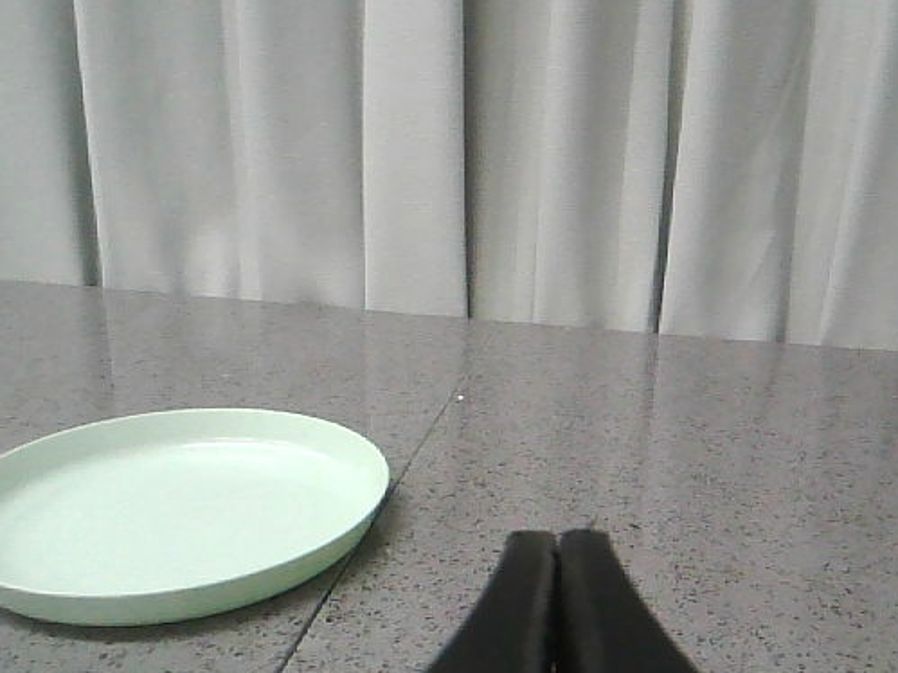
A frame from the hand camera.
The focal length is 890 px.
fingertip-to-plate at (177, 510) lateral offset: Left by 7.1in
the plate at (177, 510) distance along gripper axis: 10.8in
